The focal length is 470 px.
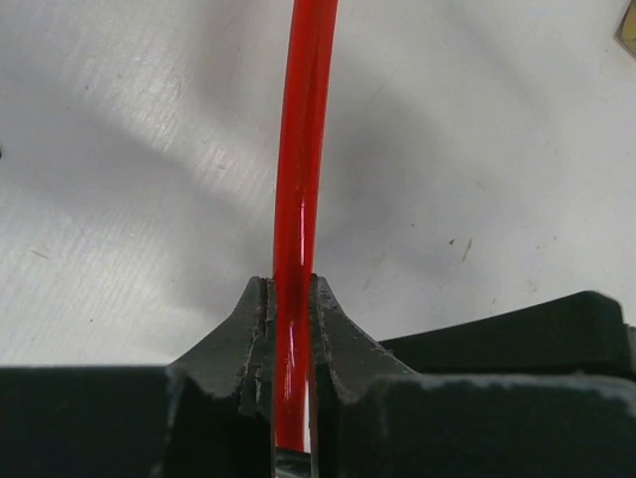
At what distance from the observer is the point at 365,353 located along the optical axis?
3.37 inches

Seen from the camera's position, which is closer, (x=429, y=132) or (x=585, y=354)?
(x=585, y=354)

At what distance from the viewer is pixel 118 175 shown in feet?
0.558

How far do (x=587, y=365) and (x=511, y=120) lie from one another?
6.77 inches

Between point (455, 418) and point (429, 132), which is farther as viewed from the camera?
point (429, 132)

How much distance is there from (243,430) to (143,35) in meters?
0.145

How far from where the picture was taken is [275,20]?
0.585ft

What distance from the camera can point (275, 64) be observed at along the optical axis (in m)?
0.185

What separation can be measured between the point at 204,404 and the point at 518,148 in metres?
0.275

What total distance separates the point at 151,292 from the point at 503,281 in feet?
0.758

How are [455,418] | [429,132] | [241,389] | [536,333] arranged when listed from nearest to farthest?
1. [455,418]
2. [241,389]
3. [536,333]
4. [429,132]

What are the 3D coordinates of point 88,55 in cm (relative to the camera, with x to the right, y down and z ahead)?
(-7.7, -6.2, 15.1)

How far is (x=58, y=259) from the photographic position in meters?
0.170

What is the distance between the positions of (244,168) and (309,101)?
73mm

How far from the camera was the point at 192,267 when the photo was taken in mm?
200

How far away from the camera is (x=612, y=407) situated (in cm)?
3.4

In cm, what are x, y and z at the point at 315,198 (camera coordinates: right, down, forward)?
(-0.1, -1.2, 13.9)

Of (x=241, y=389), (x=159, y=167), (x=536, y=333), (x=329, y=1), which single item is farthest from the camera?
(x=159, y=167)

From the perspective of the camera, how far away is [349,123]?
21.2 cm

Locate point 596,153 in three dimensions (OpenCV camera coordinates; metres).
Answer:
(0.186, -0.058, 0.318)

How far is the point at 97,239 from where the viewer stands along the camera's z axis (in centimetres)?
17.5

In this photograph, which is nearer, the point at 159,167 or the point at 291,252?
the point at 291,252

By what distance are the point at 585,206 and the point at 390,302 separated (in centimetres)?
17.1
